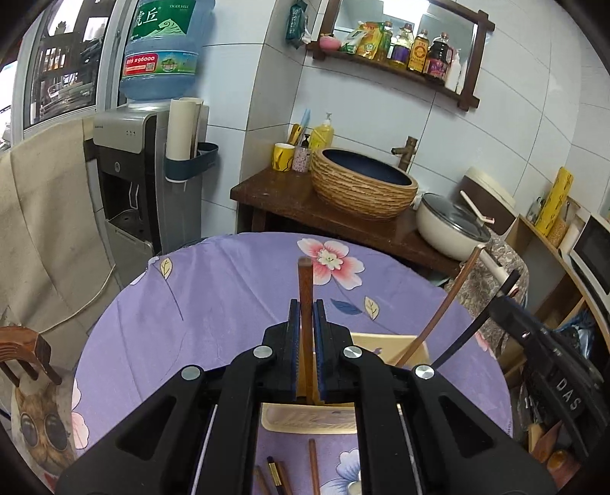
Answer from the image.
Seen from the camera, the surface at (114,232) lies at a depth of 68 centimeters.
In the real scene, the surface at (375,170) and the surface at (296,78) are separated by 54 centimeters, point to point.
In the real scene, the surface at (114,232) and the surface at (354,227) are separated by 87 centimeters, point to point.
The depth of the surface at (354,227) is 68 centimeters.
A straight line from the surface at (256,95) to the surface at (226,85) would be 11 centimeters long.
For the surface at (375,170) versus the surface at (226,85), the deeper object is the surface at (375,170).
